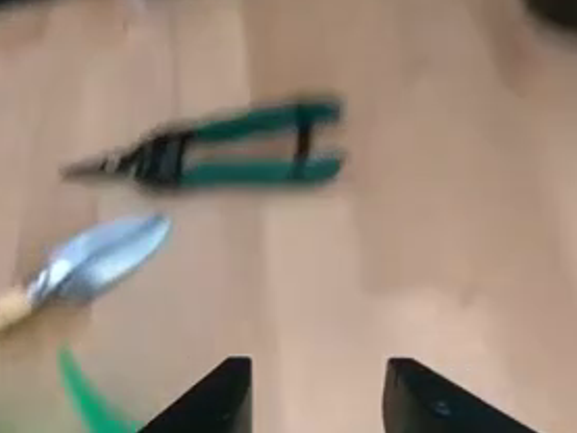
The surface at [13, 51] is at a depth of 0.48 m.
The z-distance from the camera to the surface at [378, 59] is 0.42 m.
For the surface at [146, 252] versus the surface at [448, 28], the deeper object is the surface at [448, 28].
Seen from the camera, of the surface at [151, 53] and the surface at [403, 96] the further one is the surface at [151, 53].
